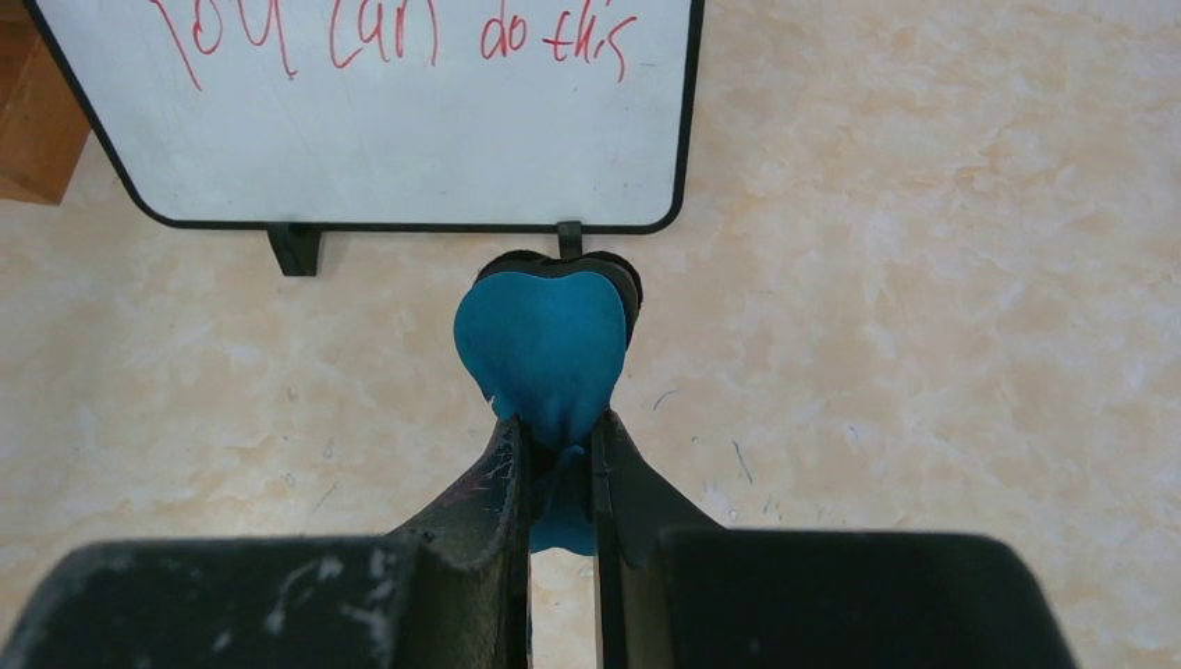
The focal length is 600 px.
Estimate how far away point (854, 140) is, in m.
0.381
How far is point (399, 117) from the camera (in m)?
0.292
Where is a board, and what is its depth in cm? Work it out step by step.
Location: (350, 114)
Edge pixels: (89, 116), (690, 116)
Apparent size = 690 - 89 = 601 px
Actual size ≈ 29.5 cm
Depth = focal length × actual size / apparent size = 600 × 29.5 / 601 = 29.5 cm
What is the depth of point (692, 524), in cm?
7.8
